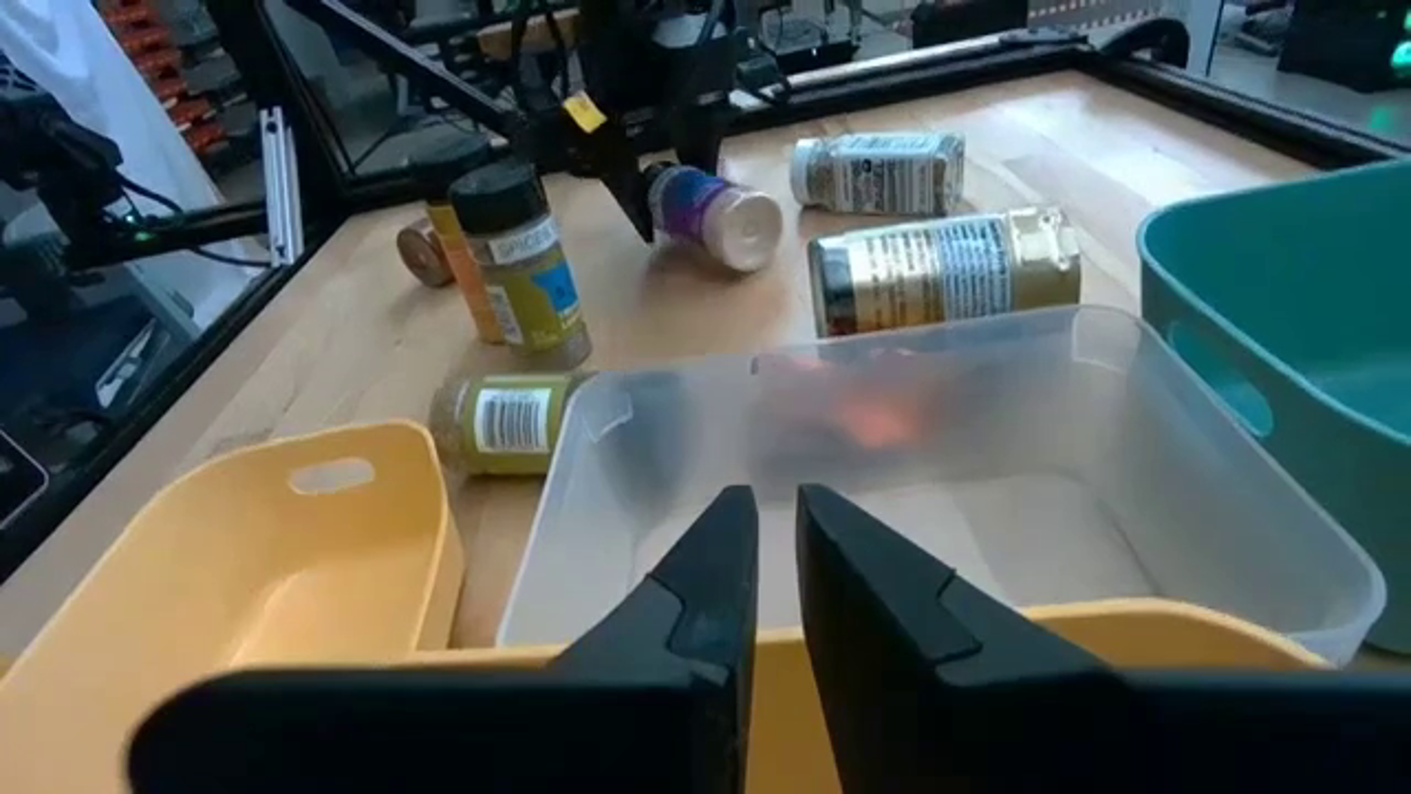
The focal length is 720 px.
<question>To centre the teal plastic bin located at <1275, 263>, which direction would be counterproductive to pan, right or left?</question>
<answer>Left.</answer>
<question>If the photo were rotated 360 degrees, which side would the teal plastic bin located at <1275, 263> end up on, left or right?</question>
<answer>Right.</answer>
